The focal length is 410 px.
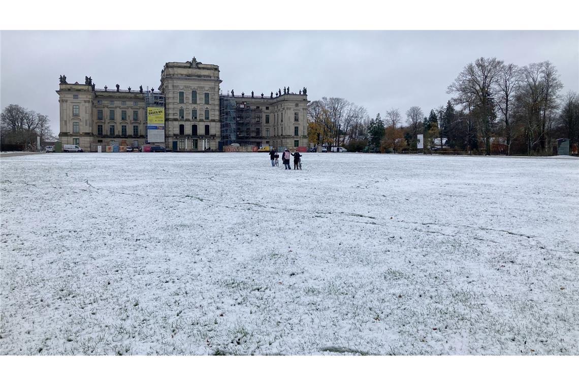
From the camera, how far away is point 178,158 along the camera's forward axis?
4372cm

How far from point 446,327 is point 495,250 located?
342 cm

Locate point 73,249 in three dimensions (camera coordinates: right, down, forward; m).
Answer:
(-3.87, 1.02, 7.45)

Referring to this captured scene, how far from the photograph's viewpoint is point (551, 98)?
54500 millimetres

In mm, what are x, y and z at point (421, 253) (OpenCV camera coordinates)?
(2348, 1068, 7363)

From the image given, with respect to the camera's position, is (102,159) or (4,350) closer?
(4,350)

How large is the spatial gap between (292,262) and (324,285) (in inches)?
41.4

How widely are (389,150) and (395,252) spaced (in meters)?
73.8

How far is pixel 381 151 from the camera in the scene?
78875mm

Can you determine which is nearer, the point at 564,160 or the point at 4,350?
the point at 4,350

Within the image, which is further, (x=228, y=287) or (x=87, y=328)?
(x=228, y=287)

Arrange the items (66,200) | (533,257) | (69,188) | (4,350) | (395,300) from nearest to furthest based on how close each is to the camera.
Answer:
(4,350) → (395,300) → (533,257) → (66,200) → (69,188)

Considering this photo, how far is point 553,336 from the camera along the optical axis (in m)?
4.55

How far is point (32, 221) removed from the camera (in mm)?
9625

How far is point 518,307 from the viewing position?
521 centimetres

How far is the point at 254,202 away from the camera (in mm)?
12430

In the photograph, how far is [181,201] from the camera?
495 inches

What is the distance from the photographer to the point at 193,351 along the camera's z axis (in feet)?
14.2

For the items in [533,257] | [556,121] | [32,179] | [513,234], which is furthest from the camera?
[556,121]

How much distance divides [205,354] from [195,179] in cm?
1543

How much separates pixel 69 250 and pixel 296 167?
1917cm

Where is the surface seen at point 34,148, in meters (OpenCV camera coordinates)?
(-49.02, -8.54, 79.69)

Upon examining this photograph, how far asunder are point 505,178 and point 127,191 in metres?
17.7
